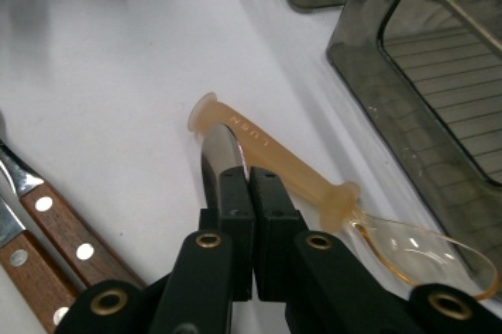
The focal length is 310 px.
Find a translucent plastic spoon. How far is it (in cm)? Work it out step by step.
Position in the image: (426, 258)
Endpoints: (190, 117), (490, 295)
Span in the image = sqrt((490 - 190)^2 + (295 - 117)^2) = 349 px
Actual span ≈ 13.7 cm
Depth = focal length * actual span / span in the image = 310 * 13.7 / 349 = 12.2 cm
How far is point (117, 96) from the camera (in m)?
0.160
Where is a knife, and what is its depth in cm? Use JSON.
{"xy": [44, 285], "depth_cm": 10.3}
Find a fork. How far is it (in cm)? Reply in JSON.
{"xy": [98, 265], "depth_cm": 10.7}
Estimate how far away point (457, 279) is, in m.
0.119
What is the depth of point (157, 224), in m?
0.126
